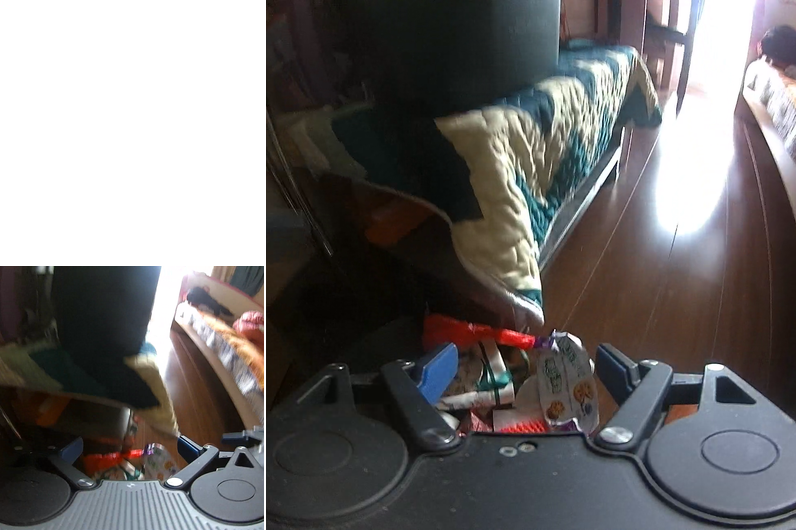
Question: What is the direct line distance between the spot at (527, 277) and the red wrapper at (473, 332) (meters)? No need to be exact. Leave out the unit.
Answer: 0.25

Question: How far into the scene is the wooden floor at (677, 305), counting from the camera (meters)? No need to be exact. Leave out the unit.
Answer: 0.56

Question: I'm trying to figure out how much farther back the cookie packet at (569, 387) is than the quilt at (510, 171). Any idea (meters)? No need to be exact. Leave out the unit.
Answer: 0.18

